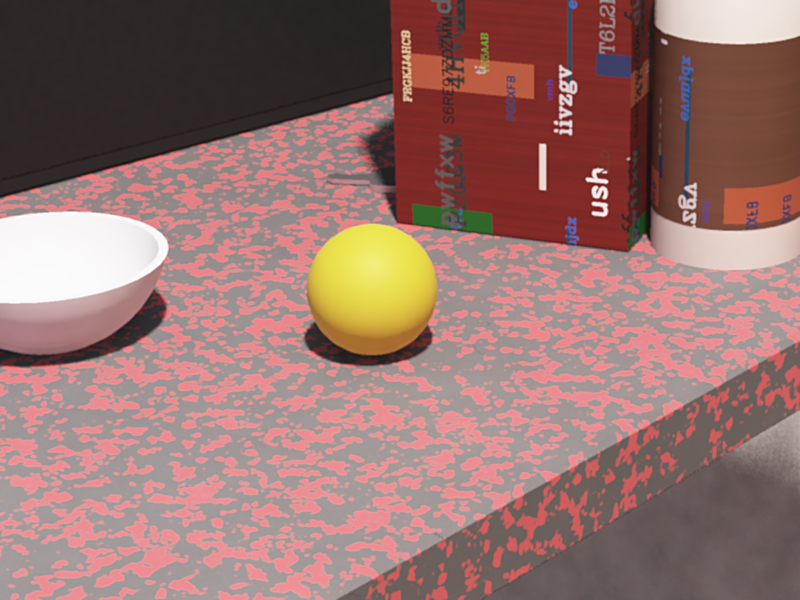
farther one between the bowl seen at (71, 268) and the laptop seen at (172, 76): The laptop.
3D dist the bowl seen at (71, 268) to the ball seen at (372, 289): 13 centimeters.
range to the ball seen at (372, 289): 70 centimeters.
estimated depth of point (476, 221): 82 centimeters.
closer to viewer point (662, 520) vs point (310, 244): Point (310, 244).
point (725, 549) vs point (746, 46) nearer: Point (746, 46).
